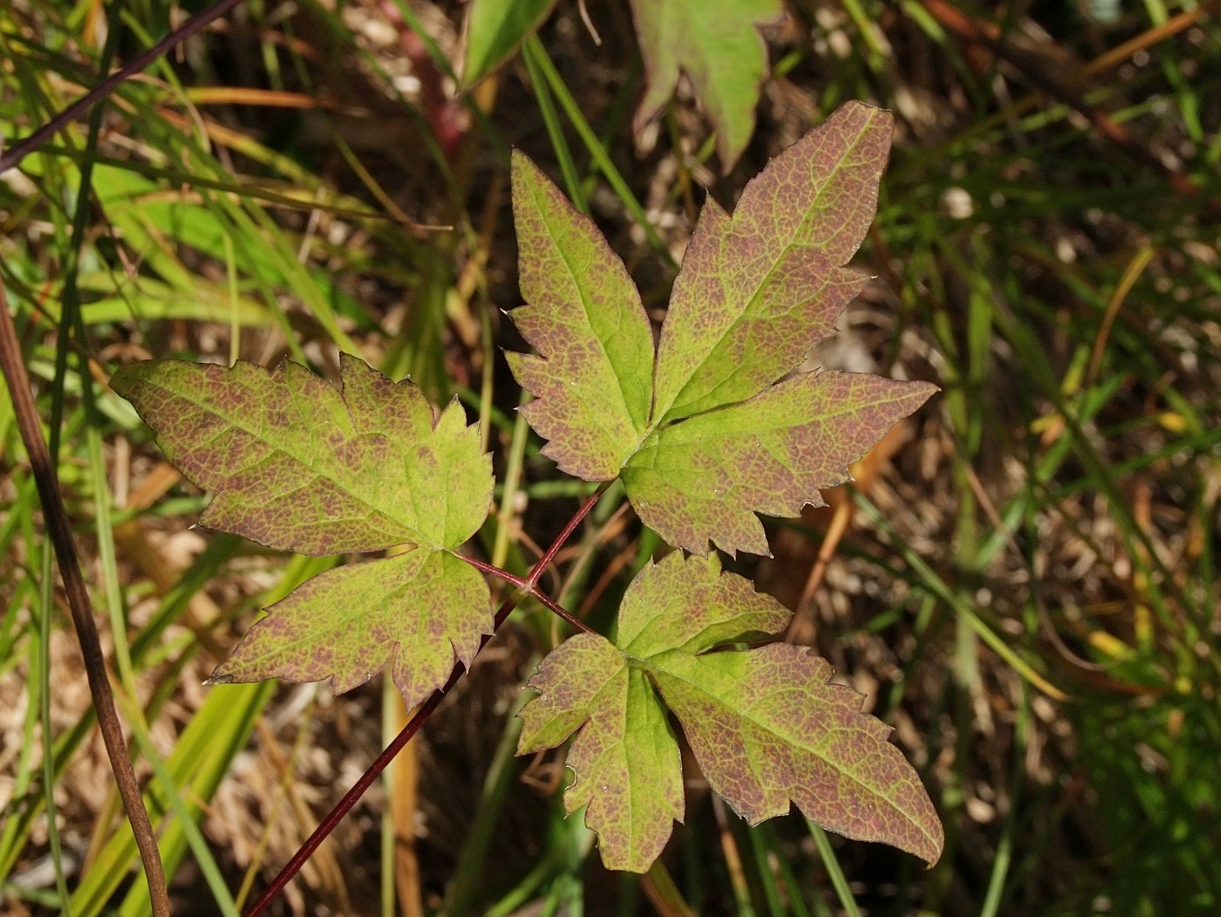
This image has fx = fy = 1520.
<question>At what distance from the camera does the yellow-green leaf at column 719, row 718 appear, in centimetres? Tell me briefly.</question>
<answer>About 19.5 centimetres.</answer>
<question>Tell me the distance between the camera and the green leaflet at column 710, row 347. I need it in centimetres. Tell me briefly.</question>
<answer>Approximately 20.2 centimetres.</answer>
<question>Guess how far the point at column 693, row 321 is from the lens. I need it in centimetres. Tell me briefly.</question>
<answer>Roughly 20.1 centimetres.</answer>
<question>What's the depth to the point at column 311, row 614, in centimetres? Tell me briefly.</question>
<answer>Close to 18.8 centimetres.</answer>
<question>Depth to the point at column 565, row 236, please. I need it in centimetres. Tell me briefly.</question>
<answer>Roughly 19.6 centimetres.</answer>
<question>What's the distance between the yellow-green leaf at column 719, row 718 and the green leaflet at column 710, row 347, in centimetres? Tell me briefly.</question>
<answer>The distance is about 4.9 centimetres.</answer>
